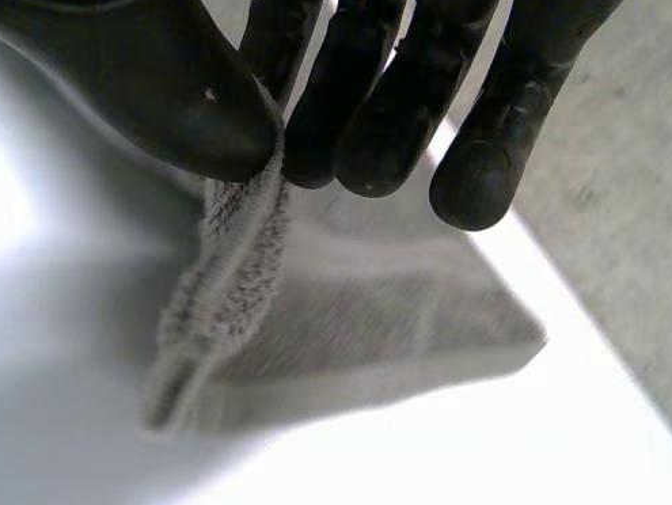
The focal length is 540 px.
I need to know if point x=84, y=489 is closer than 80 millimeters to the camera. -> No.
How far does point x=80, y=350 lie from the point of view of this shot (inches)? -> 6.5 inches.
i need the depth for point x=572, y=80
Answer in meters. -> 0.620 meters.
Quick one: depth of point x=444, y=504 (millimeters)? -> 250 millimeters.
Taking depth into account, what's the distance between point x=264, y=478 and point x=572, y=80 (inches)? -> 23.3 inches.
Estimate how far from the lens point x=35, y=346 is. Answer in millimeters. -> 156 millimeters.
